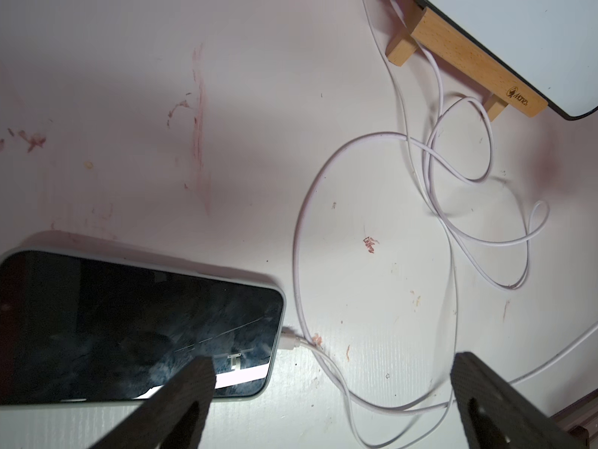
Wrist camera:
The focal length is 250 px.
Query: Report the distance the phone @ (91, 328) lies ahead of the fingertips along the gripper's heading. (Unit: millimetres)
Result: 35 mm
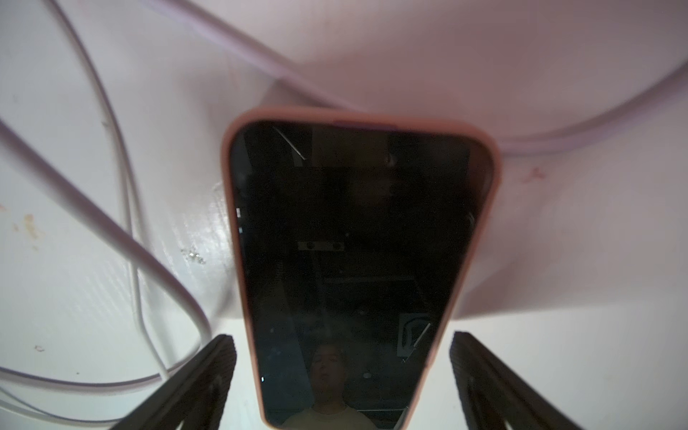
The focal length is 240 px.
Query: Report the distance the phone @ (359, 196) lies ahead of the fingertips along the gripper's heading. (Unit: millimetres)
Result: 8 mm
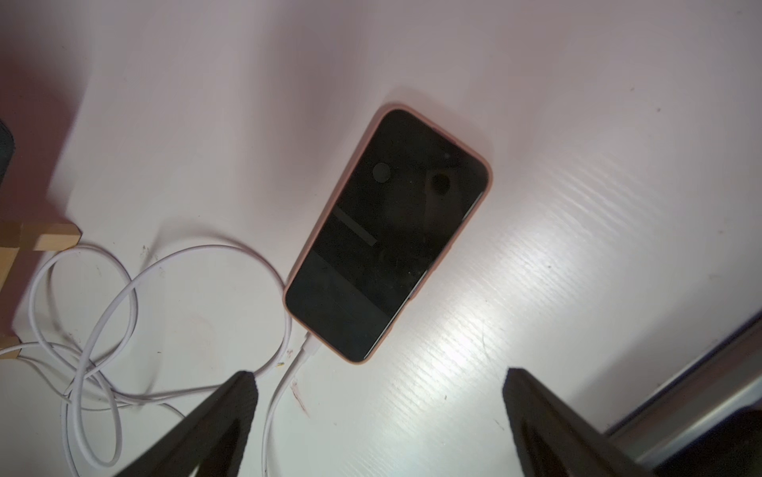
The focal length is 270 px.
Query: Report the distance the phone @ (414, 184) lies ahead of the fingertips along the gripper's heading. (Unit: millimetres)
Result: 93 mm
